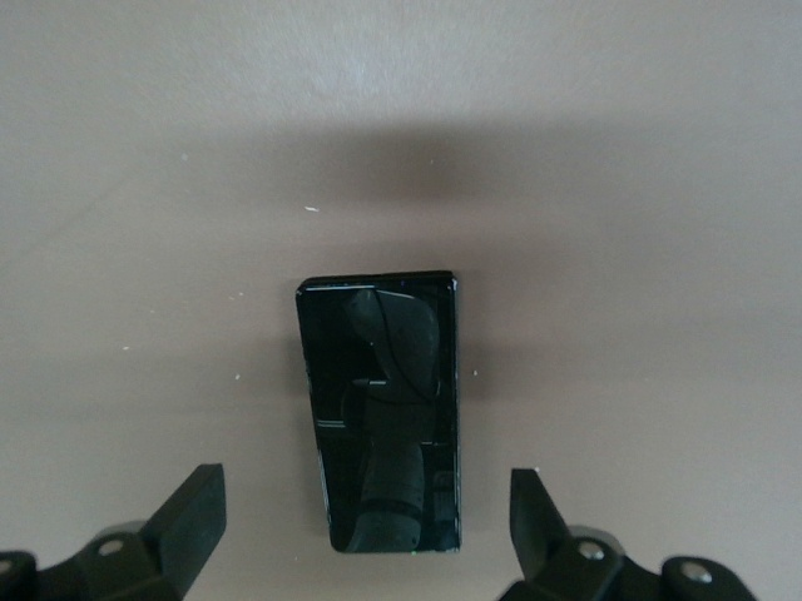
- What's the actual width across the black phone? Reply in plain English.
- Side to side, the width of the black phone is about 2.7 inches.
